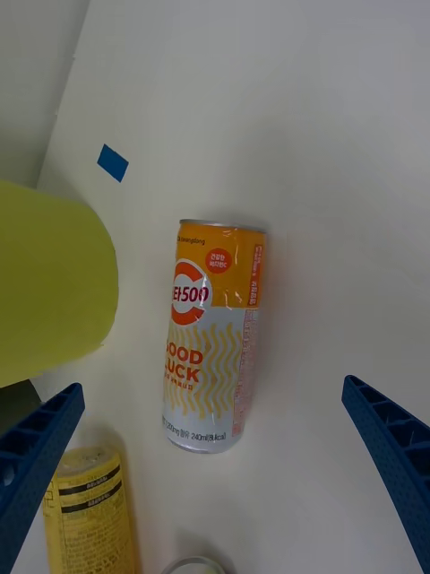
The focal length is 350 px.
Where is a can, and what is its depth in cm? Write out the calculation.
Pixel: (213, 332)
Opposite edges: (201, 452), (222, 225)
Apparent span = sqrt((222 - 201)**2 + (452 - 225)**2) = 228 px
True span ~ 12.7 cm
Depth = focal length * true span / apparent span = 350 * 12.7 / 228 = 19.5 cm
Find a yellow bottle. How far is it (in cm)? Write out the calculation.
Pixel: (89, 511)
Opposite edges: (44, 517), (131, 507)
Apparent span = sqrt((131 - 44)**2 + (517 - 507)**2) = 88 px
True span ~ 7.2 cm
Depth = focal length * true span / apparent span = 350 * 7.2 / 88 = 28.6 cm
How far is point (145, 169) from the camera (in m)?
0.277
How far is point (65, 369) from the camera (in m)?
0.351
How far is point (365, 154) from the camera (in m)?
0.187
